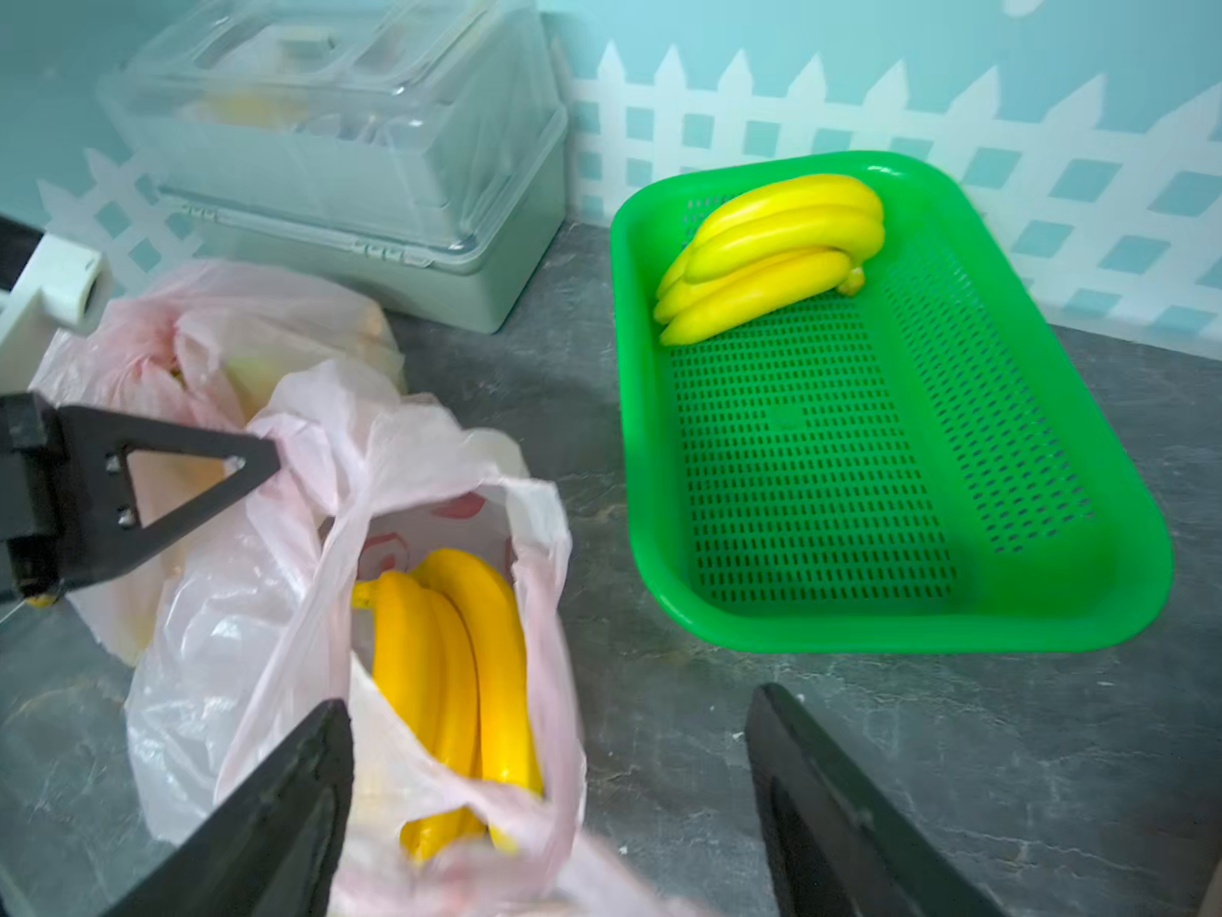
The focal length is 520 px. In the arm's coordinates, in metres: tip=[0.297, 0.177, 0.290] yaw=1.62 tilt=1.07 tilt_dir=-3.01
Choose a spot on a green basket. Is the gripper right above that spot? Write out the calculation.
Green basket: at (896, 638)
Where the gripper would land: (611, 803)
Error right in the picture ≈ 0.152 m
Error up in the picture ≈ 0.064 m
Picture right, in the arm's axes = (cos(yaw), sin(yaw)) = (cos(1.62), sin(1.62)) = (-0.049, 0.999)
Picture up, in the arm's axes = (-sin(yaw), cos(yaw)) = (-0.999, -0.049)
Move = error right × picture right + error up × picture up = 0.152 × (-0.049, 0.999) + 0.064 × (-0.999, -0.049) = (-0.071, 0.149) m
New position = tip + move = (0.297, 0.177) + (-0.071, 0.149) = (0.226, 0.326) m
Distance to move = √((-0.071)² + 0.149²) = 0.165 m
Lined up (within 0.02 m)? 0.165 ≥ 0.02, so no
